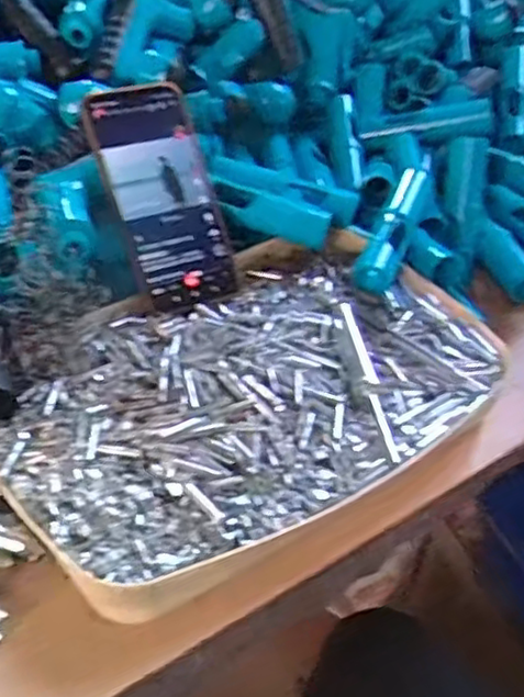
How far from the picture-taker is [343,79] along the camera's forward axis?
2.510 feet

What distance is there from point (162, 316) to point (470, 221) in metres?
0.28

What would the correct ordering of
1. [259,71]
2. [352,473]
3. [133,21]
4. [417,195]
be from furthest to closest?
[259,71]
[133,21]
[417,195]
[352,473]

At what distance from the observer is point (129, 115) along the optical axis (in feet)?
1.83

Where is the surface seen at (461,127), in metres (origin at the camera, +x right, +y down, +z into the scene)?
(0.178, -0.195, 0.682)

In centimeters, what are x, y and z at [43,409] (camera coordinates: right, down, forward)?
(-13.6, 3.9, 45.6)

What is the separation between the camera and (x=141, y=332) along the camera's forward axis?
0.52 metres

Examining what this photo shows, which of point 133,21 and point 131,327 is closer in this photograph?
point 131,327

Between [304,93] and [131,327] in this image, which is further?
[304,93]

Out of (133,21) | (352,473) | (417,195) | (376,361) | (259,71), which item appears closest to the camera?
(352,473)

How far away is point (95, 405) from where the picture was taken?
1.494ft

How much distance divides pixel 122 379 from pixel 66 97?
273 millimetres

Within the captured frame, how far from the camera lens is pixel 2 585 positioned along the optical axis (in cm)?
40.6

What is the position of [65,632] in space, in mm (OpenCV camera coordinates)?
(-108, 156, 392)

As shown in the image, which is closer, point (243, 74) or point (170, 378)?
point (170, 378)

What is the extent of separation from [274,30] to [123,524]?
1.737 ft

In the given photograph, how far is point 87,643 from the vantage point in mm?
389

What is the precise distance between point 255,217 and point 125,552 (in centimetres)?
30.4

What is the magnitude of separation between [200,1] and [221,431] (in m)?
0.51

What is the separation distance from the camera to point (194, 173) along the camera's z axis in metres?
0.56

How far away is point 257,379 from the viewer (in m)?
0.47

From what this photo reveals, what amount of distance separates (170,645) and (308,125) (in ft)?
1.69

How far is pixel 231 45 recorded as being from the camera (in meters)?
0.72
